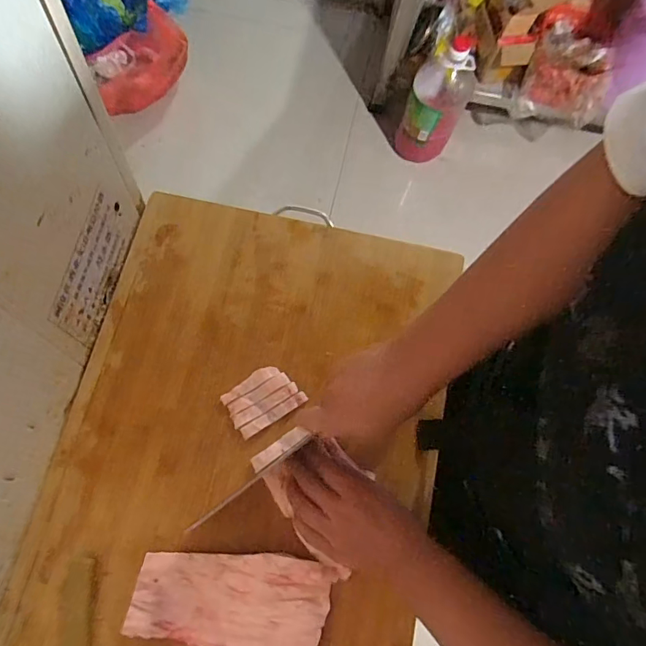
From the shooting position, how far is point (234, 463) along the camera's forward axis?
18.07 inches

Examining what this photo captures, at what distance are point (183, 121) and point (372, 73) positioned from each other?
63.6 centimetres

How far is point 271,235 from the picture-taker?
550mm

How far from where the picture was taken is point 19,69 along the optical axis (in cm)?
30.3

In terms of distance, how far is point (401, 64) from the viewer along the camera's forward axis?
137.5 centimetres

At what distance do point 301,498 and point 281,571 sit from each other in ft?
0.237

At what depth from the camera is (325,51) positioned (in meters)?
1.578

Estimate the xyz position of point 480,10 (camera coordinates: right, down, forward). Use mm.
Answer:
(392, -810, 1308)

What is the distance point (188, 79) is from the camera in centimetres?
145.9

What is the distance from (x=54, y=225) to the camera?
14.47 inches

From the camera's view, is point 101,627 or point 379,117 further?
point 379,117

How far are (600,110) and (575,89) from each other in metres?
0.091

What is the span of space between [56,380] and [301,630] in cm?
33.3

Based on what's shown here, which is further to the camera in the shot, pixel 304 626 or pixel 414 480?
pixel 414 480

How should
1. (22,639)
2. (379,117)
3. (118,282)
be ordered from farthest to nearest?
(379,117) → (118,282) → (22,639)

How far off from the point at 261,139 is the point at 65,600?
1425mm

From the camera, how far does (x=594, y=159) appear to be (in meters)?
0.329

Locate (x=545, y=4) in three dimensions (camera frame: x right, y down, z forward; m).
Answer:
(0.568, -0.838, 1.357)

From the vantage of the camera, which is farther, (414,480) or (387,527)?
(414,480)

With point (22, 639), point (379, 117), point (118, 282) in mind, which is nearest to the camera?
point (22, 639)

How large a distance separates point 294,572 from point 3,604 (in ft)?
0.927

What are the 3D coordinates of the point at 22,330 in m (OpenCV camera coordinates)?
(-0.252, 0.006, 0.348)

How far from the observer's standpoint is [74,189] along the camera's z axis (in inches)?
15.35
